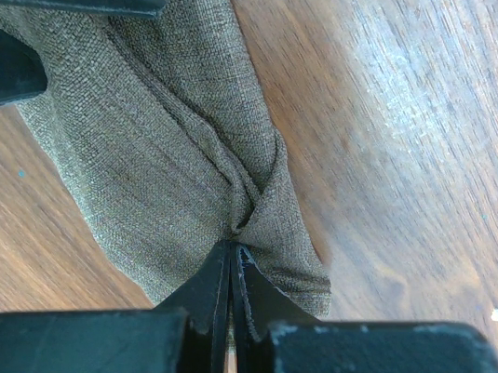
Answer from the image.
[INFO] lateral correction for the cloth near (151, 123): left
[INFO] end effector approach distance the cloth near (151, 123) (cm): 1.9
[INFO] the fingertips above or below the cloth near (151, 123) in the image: below
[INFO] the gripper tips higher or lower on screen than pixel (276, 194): lower
